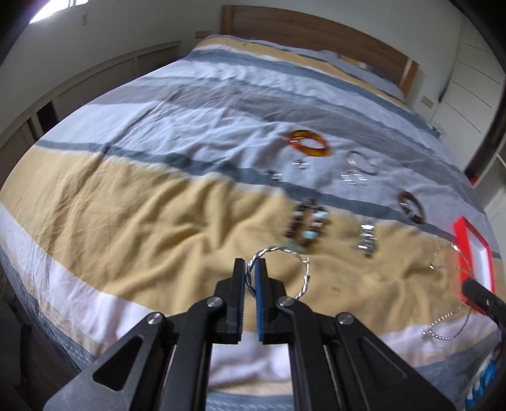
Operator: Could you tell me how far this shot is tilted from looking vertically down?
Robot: around 39°
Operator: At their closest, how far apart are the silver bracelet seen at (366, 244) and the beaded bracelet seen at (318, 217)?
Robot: around 5.4 centimeters
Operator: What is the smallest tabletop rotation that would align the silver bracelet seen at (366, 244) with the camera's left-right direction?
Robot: around 64°
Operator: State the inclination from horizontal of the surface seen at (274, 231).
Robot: around 0°
